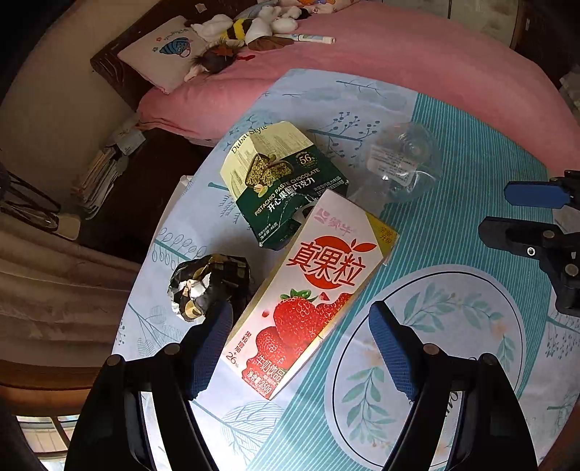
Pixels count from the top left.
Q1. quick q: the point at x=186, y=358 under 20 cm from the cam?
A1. Yep.

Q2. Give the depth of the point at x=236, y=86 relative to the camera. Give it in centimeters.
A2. 51.9

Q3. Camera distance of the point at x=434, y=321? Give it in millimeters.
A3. 157

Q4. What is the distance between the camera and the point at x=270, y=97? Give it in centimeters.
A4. 27.6

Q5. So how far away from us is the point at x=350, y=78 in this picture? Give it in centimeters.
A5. 26.2

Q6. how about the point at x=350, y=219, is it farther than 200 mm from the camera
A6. Nope.

